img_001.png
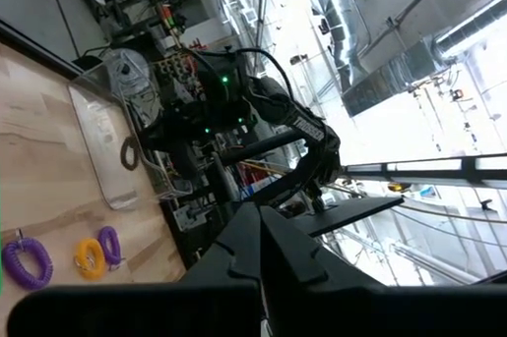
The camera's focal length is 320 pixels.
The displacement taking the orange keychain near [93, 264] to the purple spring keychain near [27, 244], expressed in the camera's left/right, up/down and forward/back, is 1.0 inches left, 2.1 inches up and 4.0 inches back.
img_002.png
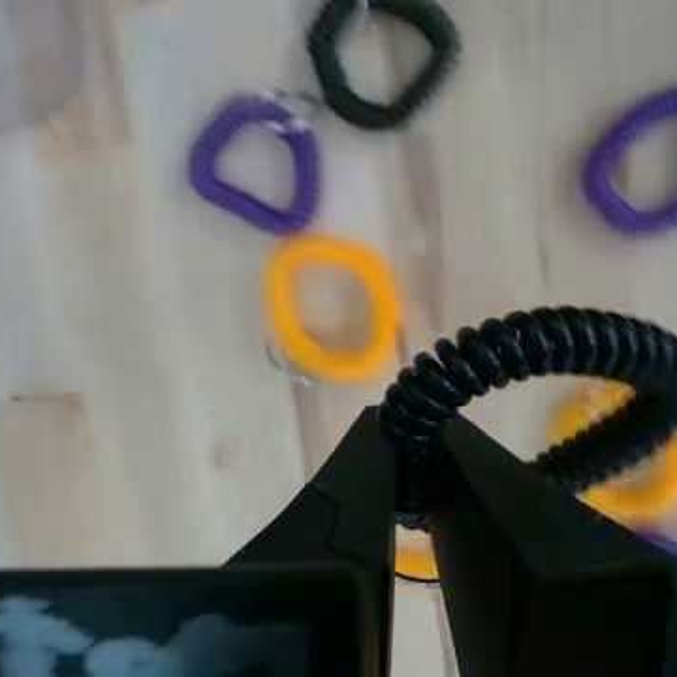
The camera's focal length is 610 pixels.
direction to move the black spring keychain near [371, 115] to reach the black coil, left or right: right
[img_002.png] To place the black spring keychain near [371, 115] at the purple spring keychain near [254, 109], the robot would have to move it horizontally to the left in the image.
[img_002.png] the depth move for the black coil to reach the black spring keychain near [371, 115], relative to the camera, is farther
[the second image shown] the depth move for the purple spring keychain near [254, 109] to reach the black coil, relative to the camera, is closer
